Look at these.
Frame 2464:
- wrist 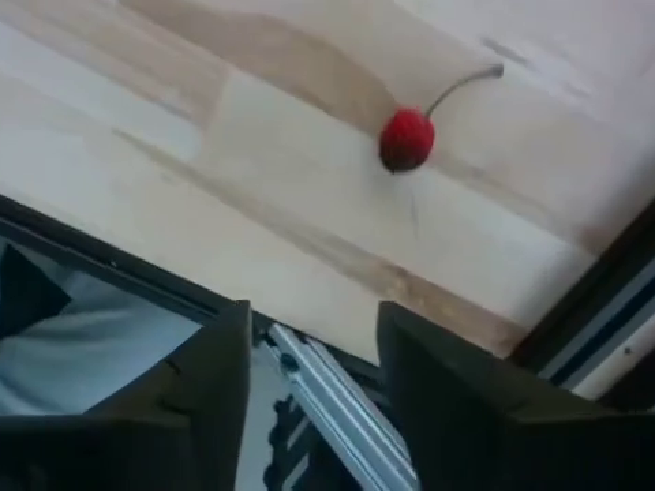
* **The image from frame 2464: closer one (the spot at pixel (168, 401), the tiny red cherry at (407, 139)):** spot at pixel (168, 401)
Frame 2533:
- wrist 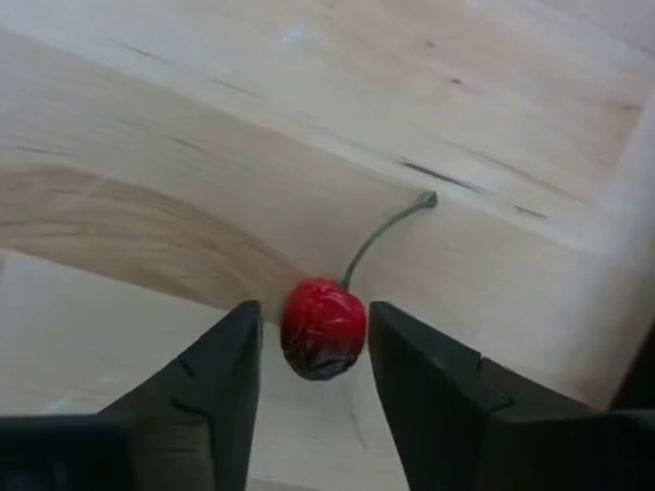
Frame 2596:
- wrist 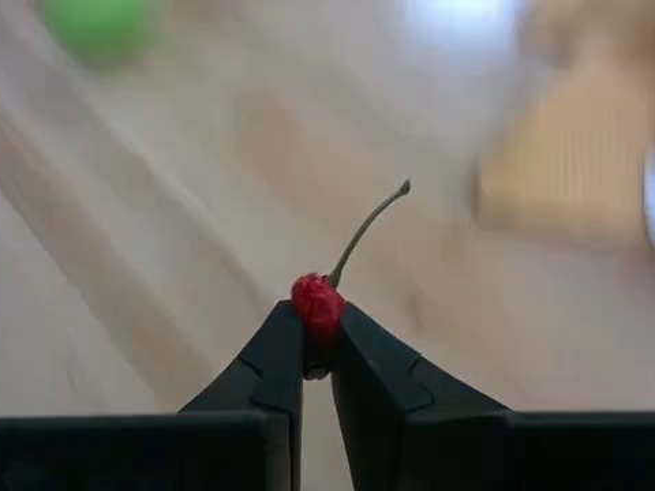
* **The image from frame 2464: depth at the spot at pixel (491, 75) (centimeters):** 17.2
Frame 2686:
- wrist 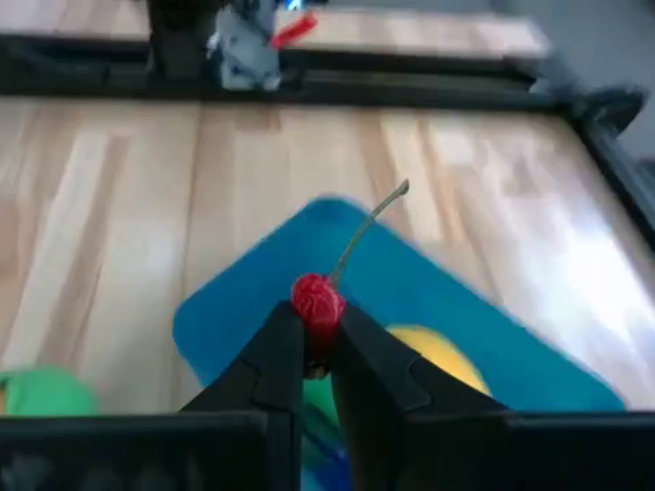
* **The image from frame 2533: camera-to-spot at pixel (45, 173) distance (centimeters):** 8.9
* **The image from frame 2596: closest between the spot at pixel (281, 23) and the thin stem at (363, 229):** thin stem at (363, 229)
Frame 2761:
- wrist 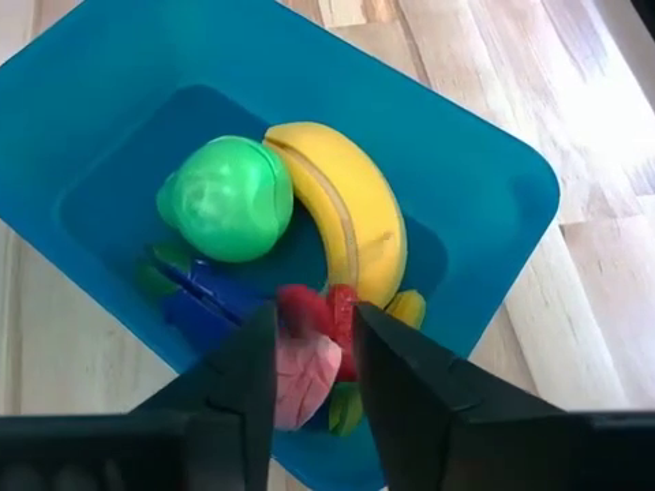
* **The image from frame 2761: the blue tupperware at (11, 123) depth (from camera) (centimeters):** 15.5
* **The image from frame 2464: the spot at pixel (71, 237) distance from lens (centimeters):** 19.9
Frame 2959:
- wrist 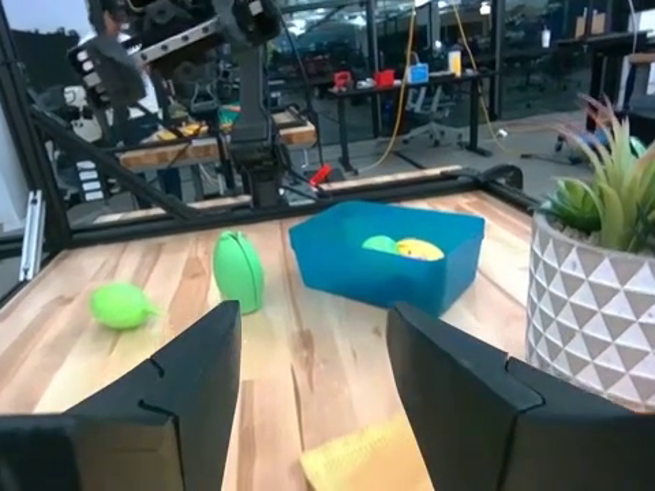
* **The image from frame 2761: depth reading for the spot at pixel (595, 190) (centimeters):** 23.1
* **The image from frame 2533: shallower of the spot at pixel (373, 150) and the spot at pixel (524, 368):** spot at pixel (373, 150)
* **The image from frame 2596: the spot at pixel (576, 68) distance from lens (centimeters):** 25.4
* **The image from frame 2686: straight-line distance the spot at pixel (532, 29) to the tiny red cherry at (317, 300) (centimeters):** 58.6
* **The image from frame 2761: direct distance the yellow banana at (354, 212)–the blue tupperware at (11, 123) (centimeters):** 13.5
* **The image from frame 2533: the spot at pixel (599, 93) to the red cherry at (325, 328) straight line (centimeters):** 9.3
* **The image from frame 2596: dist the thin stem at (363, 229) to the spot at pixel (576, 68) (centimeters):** 14.8
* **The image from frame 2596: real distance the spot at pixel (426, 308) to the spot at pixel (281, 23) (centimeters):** 22.1
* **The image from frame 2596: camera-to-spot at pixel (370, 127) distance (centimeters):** 26.1
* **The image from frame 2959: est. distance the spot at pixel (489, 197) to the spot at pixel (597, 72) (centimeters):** 391.5
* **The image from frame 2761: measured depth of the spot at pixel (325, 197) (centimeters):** 17.7
